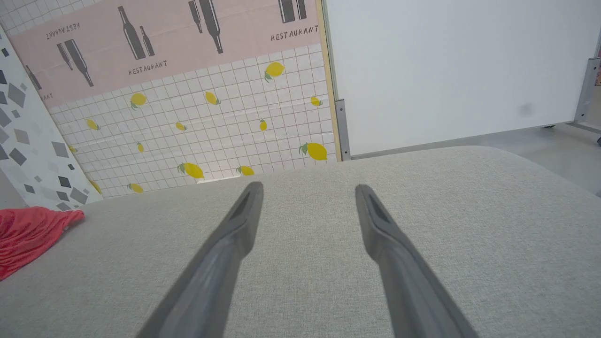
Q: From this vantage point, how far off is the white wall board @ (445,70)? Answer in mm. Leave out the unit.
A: 1017
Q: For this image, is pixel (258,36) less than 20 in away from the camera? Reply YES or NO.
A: NO.
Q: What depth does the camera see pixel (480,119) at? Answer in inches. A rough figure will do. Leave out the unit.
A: 43
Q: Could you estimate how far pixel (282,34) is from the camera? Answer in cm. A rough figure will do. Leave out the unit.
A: 83
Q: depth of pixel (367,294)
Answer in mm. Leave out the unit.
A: 217
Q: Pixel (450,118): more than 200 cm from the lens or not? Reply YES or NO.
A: NO.
